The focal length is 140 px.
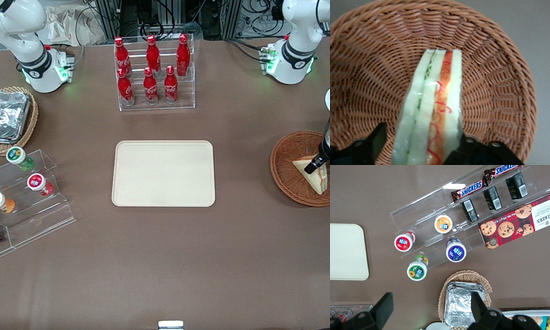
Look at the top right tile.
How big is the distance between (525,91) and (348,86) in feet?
0.77

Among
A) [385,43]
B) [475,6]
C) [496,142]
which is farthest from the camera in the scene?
[475,6]

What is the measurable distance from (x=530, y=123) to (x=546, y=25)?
158 mm

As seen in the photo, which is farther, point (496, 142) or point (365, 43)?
point (365, 43)

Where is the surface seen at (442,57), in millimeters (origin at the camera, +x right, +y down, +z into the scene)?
(3, -31, 174)

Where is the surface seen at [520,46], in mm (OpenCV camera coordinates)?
(127, -57, 222)

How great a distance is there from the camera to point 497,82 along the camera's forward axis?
0.20m

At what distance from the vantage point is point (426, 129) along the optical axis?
0.12 metres

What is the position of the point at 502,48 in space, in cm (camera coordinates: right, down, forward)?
(7.4, -4.0, 16.7)

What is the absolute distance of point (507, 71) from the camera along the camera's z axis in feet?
0.59

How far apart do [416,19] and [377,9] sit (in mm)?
42

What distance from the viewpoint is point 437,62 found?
168 mm

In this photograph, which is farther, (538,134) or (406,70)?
(538,134)

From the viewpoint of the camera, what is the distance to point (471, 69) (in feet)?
0.66

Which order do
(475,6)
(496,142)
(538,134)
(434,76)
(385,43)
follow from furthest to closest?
(538,134) > (475,6) > (385,43) > (434,76) > (496,142)

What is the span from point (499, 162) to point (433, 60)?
0.12 meters

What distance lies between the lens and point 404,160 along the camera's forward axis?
119mm

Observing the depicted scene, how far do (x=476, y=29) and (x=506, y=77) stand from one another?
7.4cm

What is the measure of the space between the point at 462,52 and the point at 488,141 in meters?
0.14

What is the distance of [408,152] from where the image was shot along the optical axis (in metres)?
0.12

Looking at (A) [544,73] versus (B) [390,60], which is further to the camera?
(A) [544,73]

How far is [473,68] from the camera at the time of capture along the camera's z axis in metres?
0.20

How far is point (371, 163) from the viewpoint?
0.08m
